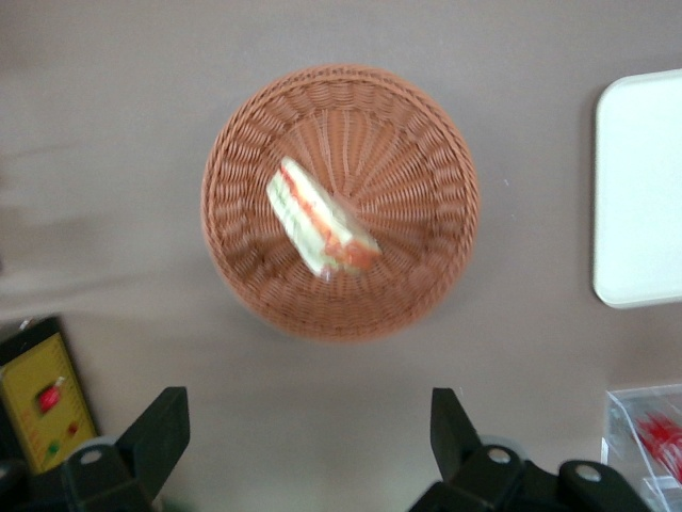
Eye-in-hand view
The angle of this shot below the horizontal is 77°.
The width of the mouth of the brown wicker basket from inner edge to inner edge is 27 cm.
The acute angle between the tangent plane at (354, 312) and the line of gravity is 37°.
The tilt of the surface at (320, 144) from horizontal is 3°.
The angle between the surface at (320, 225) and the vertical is 44°.
